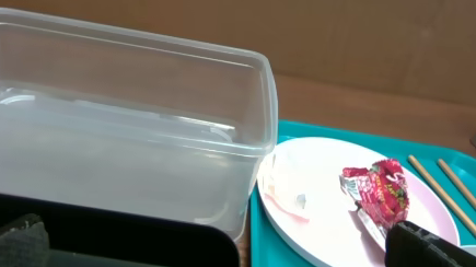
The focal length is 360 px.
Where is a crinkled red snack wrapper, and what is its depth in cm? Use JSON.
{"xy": [374, 185], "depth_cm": 34.1}
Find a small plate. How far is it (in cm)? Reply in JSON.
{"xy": [323, 232], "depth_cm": 31.4}
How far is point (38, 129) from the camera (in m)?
0.253
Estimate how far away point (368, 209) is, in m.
0.321
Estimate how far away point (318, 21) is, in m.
0.575
